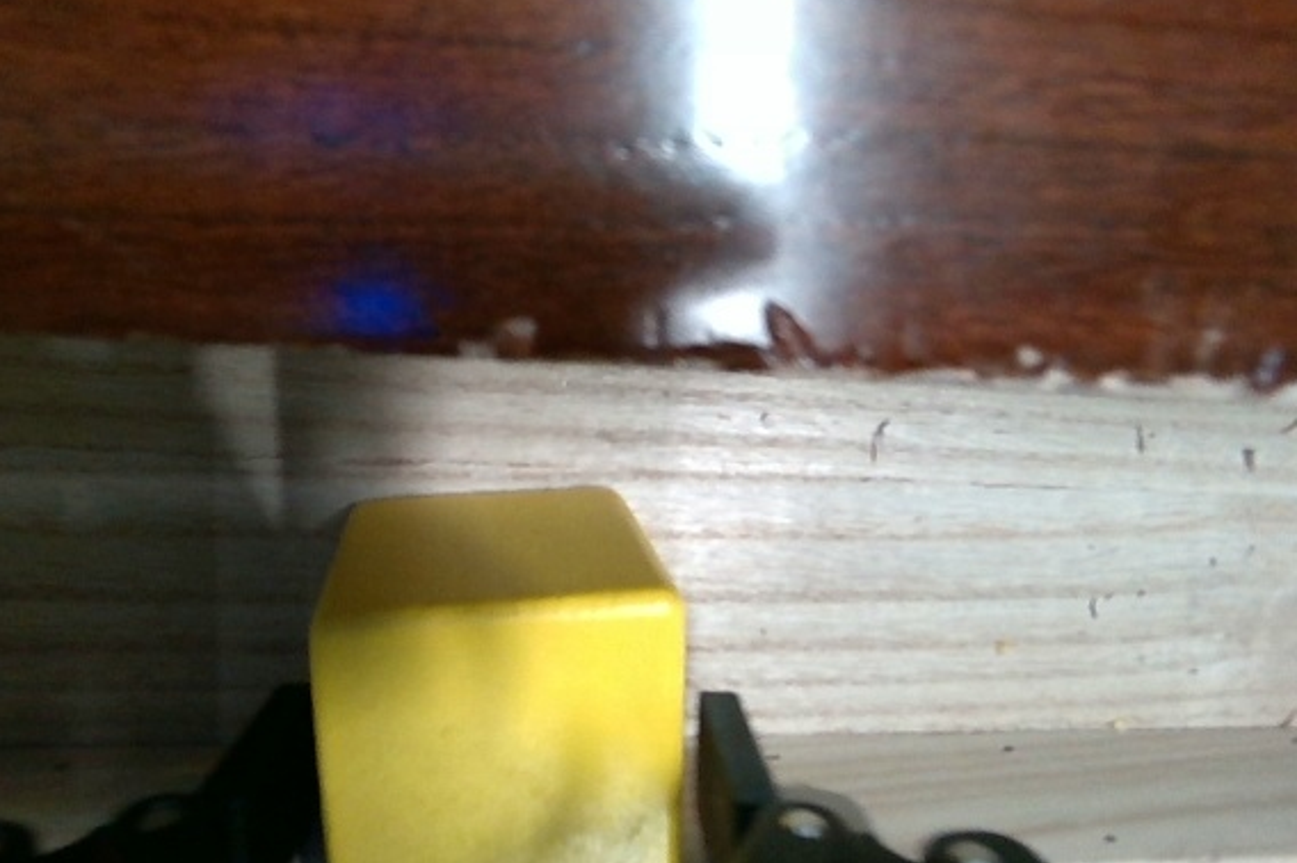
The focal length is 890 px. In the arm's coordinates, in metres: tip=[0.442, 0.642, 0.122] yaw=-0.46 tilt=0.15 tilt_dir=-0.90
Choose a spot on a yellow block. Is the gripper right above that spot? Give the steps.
Yellow block: pixel (496, 704)
Where the gripper would land: (513, 731)
Error right in the image ≈ -0.005 m
Error up in the image ≈ 0.029 m
Image right, in the arm's axes = (cos(yaw), sin(yaw)) = (cos(-0.46), sin(-0.46)) = (0.896, -0.444)
Image up, in the arm's axes = (-sin(yaw), cos(yaw)) = (0.444, 0.896)
Move = error right * image right + error up * image up = -0.005 * (0.896, -0.444) + 0.029 * (0.444, 0.896) = (0.008, 0.028) m
New position = tip + move = (0.442, 0.642) + (0.008, 0.028) = (0.450, 0.670) m
Distance to move = sqrt(0.008^2 + 0.028^2) = 0.029 m
Lined up (within 0.02 m)? 0.029 >= 0.02, so no
